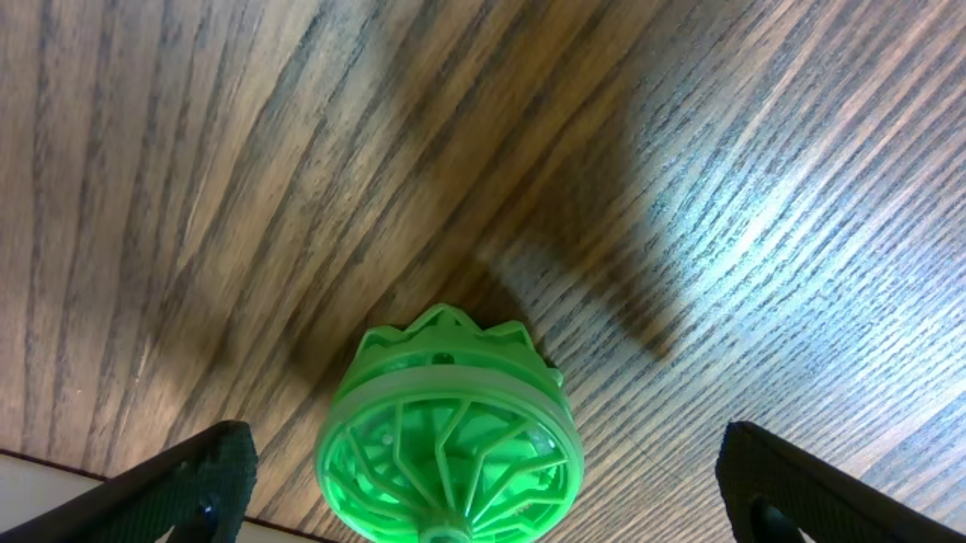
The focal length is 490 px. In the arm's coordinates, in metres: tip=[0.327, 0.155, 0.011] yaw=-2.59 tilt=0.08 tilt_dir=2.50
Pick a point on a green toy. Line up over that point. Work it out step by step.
Green toy: at (450, 453)
Spot straight below the gripper: (477, 449)
Offset right in the picture ≈ -0.005 m
Offset up in the picture ≈ 0.005 m
Picture right, in the arm's axes = (cos(yaw), sin(yaw)) = (cos(-2.59), sin(-2.59)) = (-0.852, -0.524)
Picture up, in the arm's axes = (-sin(yaw), cos(yaw)) = (0.524, -0.852)
Move = offset right * picture right + offset up * picture up = -0.005 * (-0.852, -0.524) + 0.005 * (0.524, -0.852) = (0.007, -0.002) m
Target = tip + move = (0.327, 0.155) + (0.007, -0.002) = (0.334, 0.153) m
Length of the move = sqrt(0.007^2 + (-0.002)^2) = 0.007 m
Already lined up (within 0.02 m)? 0.007 < 0.02, so yes
